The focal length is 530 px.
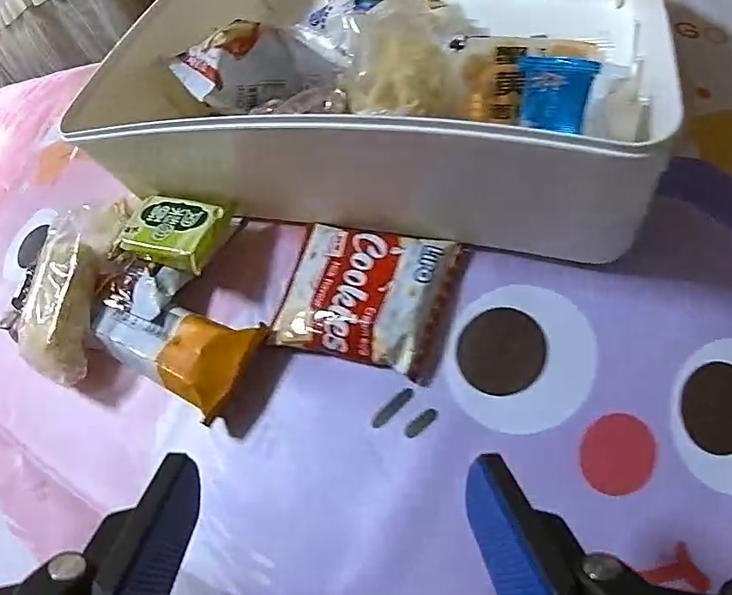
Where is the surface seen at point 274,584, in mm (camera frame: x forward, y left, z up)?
(196, 38, -121)

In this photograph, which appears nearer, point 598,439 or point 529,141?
point 529,141

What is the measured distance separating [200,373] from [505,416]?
0.450ft

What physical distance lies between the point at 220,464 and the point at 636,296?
20.4cm

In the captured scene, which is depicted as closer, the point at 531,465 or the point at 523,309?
the point at 531,465

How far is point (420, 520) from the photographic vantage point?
0.194m

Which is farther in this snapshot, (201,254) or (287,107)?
(287,107)

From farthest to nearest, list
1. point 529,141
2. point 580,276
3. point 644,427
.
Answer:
point 580,276 → point 644,427 → point 529,141

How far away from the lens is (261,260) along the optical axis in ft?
0.913

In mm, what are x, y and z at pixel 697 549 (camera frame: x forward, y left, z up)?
(157, -131, -95)

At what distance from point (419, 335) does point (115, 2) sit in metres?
1.535

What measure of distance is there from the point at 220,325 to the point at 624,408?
0.610 ft

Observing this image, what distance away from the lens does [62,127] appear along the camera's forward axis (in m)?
0.260

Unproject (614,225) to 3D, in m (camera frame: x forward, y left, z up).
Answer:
(0.188, -0.097, 0.029)

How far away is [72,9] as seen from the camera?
4.133 feet

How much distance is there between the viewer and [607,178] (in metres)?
0.162

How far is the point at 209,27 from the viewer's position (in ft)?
1.153

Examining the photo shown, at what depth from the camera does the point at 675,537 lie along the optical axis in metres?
0.162

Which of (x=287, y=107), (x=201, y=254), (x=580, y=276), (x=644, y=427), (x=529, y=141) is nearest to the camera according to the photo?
(x=529, y=141)

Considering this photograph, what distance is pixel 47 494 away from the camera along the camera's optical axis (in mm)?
247

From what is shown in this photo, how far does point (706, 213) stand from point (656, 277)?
0.050 m

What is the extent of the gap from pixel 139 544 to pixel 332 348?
6.20 inches

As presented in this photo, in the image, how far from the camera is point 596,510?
6.98 inches
